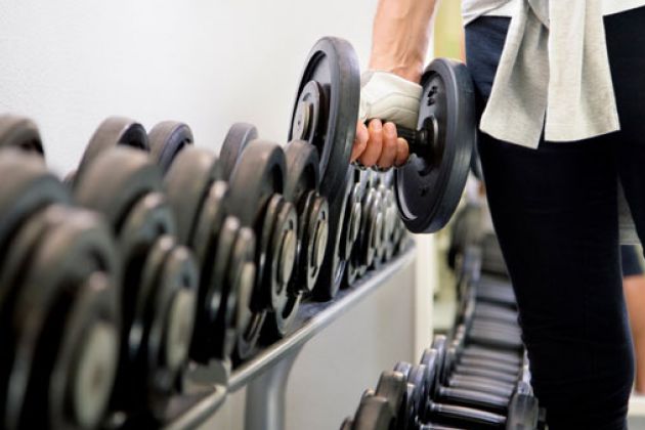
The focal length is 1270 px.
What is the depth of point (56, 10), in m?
1.411
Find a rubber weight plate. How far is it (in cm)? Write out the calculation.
Pixel: (438, 147)
Edges: (422, 231), (455, 61)
Size in pixels = √((455 - 422)² + (231 - 61)²) = 173 px
True size ≈ 21.5 cm
Depth = focal length × true size / size in pixels = 1270 × 21.5 / 173 = 157.8 cm
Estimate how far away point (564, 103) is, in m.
1.357
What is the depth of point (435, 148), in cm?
158.7
